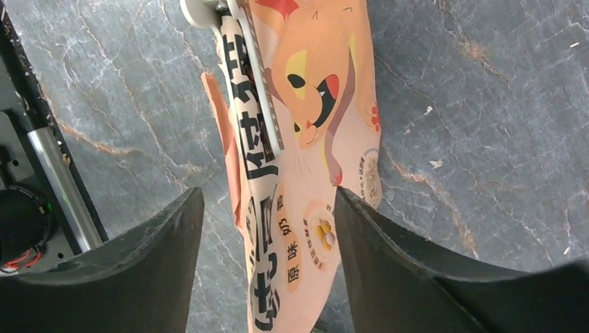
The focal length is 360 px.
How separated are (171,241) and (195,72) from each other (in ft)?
0.788

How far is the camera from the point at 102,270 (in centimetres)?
6.9

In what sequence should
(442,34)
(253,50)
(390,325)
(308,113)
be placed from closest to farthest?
(390,325), (253,50), (308,113), (442,34)

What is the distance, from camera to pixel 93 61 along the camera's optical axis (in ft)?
1.017

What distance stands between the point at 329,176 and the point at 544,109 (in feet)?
0.706

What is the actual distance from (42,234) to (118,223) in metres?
0.069

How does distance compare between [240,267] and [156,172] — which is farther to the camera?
[240,267]

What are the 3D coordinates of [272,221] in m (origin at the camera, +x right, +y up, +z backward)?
(-0.009, -0.022, -0.150)

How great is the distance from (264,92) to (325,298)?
0.115 metres

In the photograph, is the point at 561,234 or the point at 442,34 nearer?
the point at 442,34

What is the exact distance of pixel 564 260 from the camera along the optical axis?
0.342 m

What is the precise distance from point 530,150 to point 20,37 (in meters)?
0.458

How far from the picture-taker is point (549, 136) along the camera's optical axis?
1.027 feet

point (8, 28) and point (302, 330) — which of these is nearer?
point (302, 330)

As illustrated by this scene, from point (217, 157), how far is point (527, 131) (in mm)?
267

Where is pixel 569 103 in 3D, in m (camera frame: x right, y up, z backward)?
(0.223, 0.052, -0.306)

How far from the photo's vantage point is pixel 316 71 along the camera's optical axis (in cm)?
19.3

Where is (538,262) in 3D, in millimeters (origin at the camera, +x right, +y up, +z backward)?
(221, -87, -344)

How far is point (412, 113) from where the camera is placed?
1.024ft

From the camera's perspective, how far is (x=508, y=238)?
13.34 inches

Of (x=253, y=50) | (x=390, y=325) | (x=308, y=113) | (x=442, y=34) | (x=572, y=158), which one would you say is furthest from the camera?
(x=572, y=158)

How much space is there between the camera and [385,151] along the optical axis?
321 mm

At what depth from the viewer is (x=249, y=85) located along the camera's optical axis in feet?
0.462
